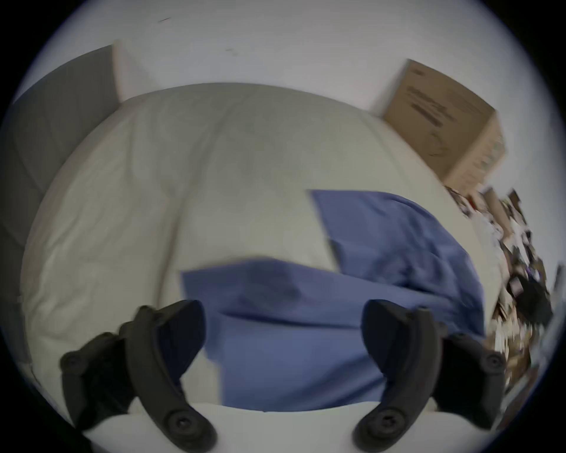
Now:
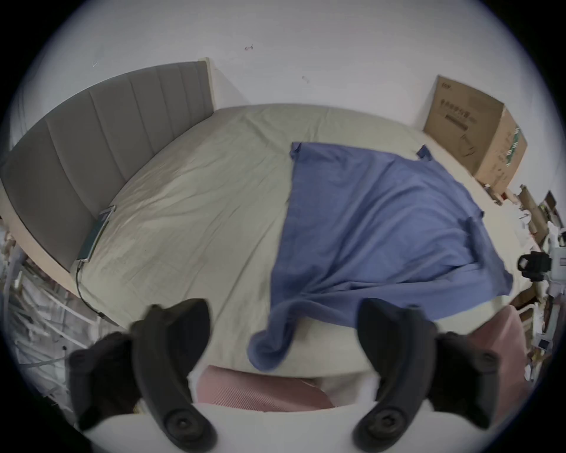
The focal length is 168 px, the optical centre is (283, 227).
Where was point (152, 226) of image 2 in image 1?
out of view
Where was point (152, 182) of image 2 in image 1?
out of view
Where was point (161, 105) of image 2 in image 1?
out of view
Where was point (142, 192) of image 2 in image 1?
out of view
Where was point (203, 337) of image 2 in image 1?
on the gripper
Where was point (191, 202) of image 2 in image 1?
out of view
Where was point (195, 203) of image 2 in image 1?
out of view
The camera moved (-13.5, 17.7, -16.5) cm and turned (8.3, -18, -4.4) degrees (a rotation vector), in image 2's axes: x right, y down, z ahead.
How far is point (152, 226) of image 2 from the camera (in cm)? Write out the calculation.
Same point in image 1: out of view, so can't triangulate
Estimated depth ≈ 24.5 cm
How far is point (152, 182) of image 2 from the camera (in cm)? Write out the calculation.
Same point in image 1: out of view, so can't triangulate
Estimated depth ≈ 33.8 cm
